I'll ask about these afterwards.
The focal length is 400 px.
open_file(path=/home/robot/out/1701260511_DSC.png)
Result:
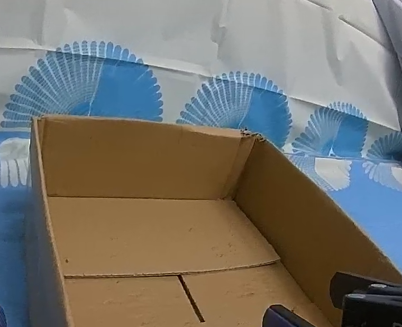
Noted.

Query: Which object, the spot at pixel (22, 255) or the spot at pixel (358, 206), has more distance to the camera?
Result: spot at pixel (358, 206)
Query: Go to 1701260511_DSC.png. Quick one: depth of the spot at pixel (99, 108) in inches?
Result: 25
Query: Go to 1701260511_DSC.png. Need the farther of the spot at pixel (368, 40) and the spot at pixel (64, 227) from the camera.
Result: spot at pixel (368, 40)
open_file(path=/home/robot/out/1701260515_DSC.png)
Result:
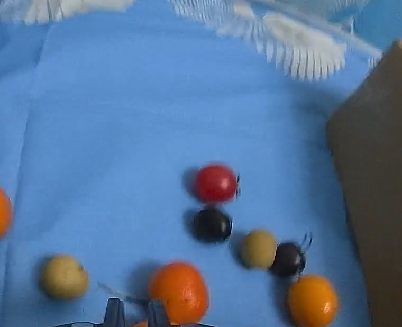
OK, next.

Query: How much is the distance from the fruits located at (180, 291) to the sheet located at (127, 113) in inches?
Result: 6
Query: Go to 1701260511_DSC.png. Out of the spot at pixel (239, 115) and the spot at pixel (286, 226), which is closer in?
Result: spot at pixel (286, 226)
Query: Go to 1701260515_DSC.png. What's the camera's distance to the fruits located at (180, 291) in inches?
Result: 9
